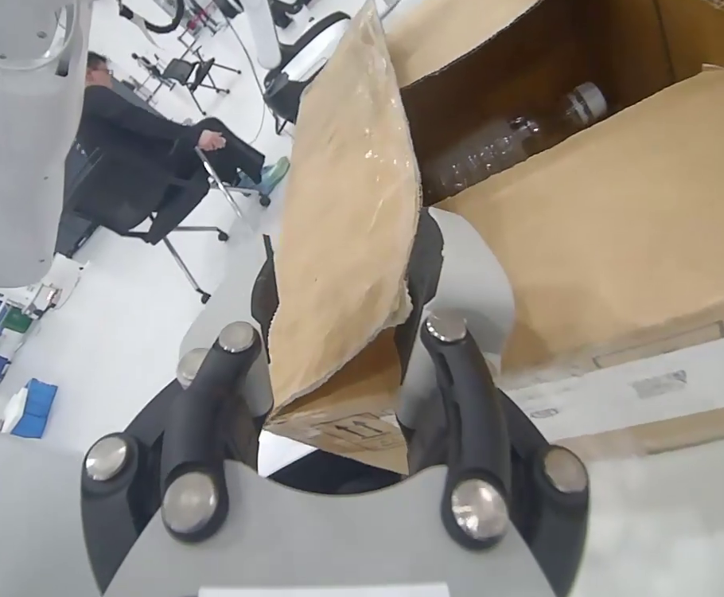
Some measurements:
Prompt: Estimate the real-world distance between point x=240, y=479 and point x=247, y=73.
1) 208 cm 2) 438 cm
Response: 2)

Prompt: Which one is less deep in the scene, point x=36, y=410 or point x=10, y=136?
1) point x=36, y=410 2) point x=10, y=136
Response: 2)

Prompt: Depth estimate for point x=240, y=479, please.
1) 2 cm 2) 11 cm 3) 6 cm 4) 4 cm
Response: 3)

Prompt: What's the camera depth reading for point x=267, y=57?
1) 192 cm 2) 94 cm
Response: 1)

